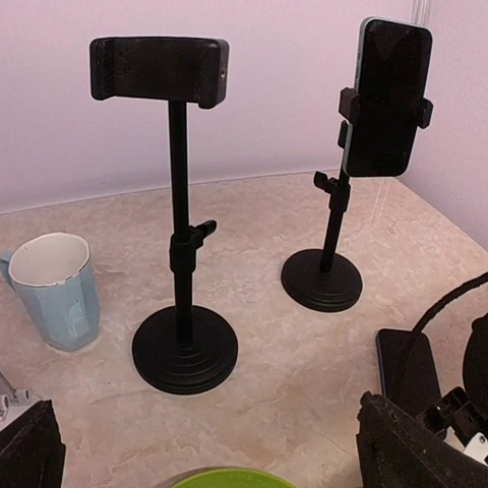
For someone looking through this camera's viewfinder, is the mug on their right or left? Left
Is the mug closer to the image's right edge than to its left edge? No
